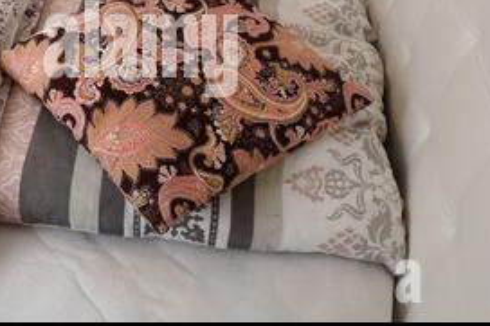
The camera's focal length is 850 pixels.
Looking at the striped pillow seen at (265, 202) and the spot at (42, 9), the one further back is the spot at (42, 9).
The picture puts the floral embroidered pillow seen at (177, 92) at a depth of 1.19 m.
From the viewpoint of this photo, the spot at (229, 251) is 1.21 m away.
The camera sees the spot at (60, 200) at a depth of 1.19 m.
